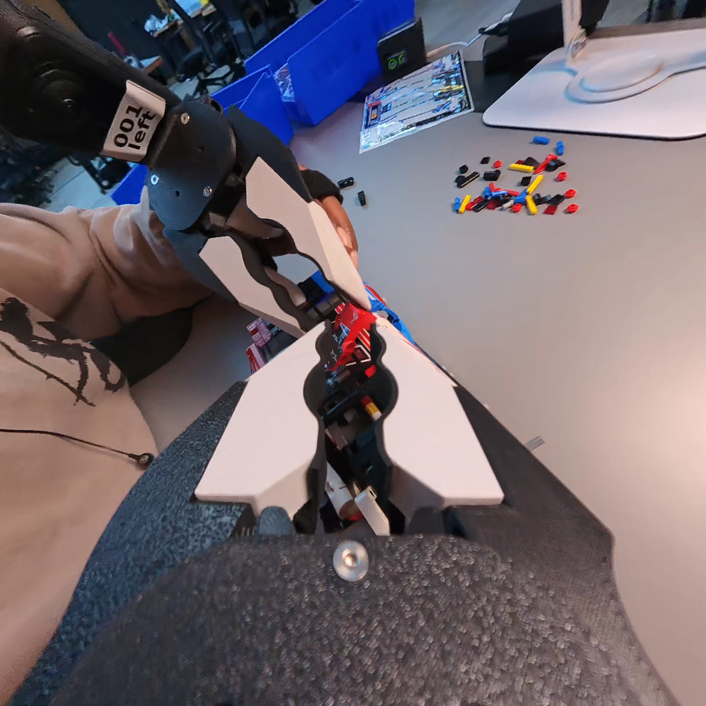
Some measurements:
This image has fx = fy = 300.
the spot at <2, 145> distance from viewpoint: 382 cm.
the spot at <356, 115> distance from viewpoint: 52 cm.
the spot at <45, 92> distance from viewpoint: 12 cm.
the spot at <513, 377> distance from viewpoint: 20 cm.
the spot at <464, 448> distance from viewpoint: 7 cm.
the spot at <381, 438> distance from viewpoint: 8 cm.
